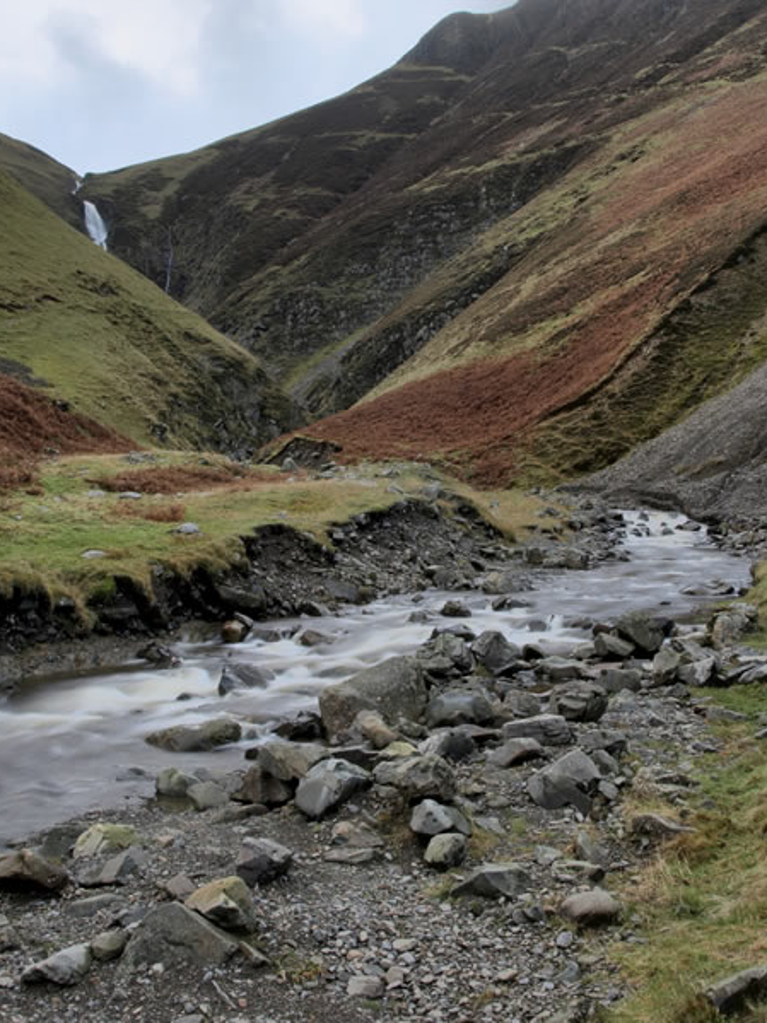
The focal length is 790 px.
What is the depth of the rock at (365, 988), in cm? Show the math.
Edges: (346, 985), (385, 987)
Real size ≈ 28.6 cm
Size in pixels = √((385 − 346)² + (987 − 985)²) = 39 px
Depth = focal length × real size ÷ size in pixels = 790 × 28.6 ÷ 39 = 579.3 cm
